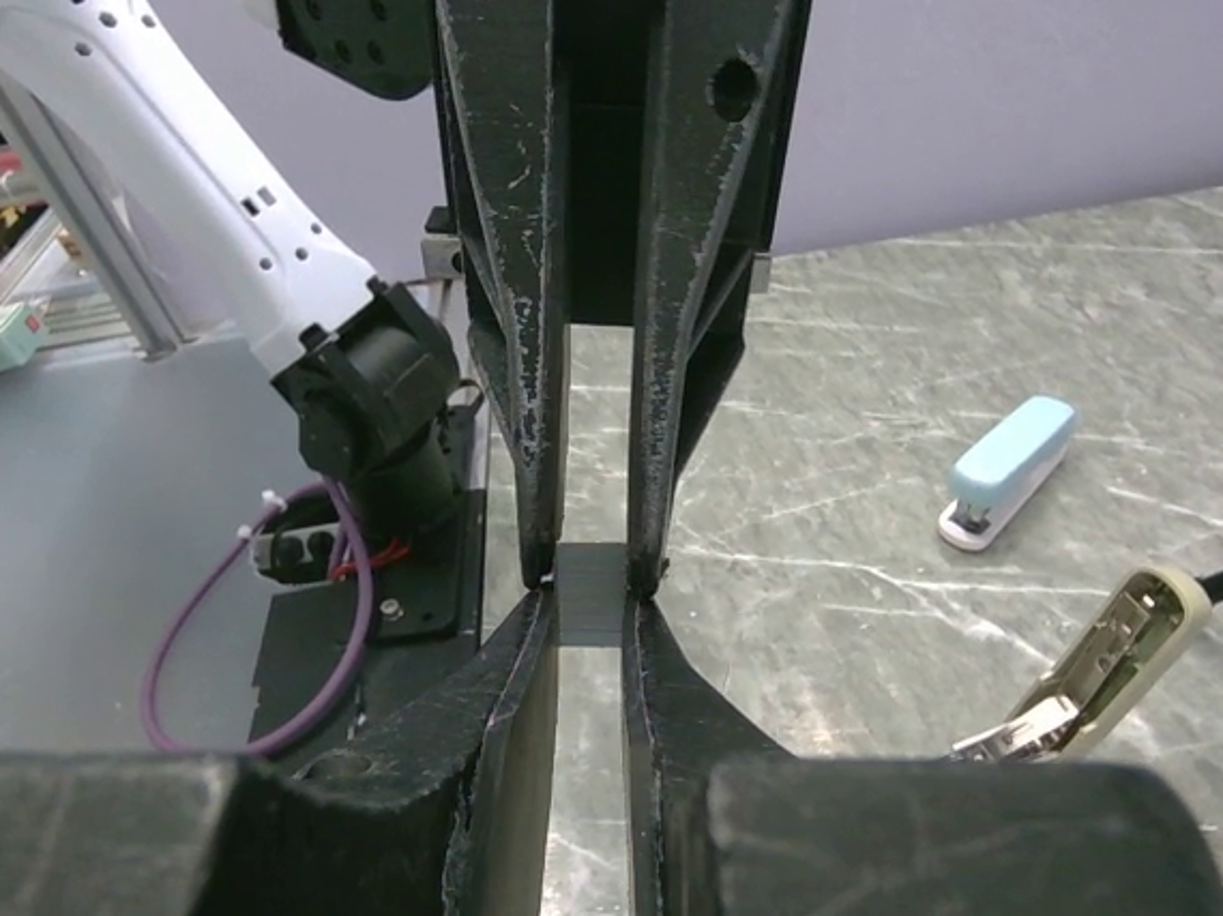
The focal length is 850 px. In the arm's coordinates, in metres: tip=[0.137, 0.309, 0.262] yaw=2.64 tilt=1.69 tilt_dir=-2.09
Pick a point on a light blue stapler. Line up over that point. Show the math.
Light blue stapler: pixel (1018, 455)
Spot straight below the gripper: (590, 614)
Error right in the picture ≈ 0.188 m
Error up in the picture ≈ 0.248 m
Picture right, in the arm's axes = (cos(yaw), sin(yaw)) = (cos(2.64), sin(2.64)) = (-0.877, 0.481)
Picture up, in the arm's axes = (-sin(yaw), cos(yaw)) = (-0.481, -0.877)
Move = error right × picture right + error up × picture up = 0.188 × (-0.877, 0.481) + 0.248 × (-0.481, -0.877) = (-0.284, -0.127) m
Target = tip + move = (0.137, 0.309) + (-0.284, -0.127) = (-0.147, 0.182) m
Length of the move = √((-0.284)² + (-0.127)²) = 0.311 m
Lined up before the move (within 0.02 m)? 0.311 ≥ 0.02, so no
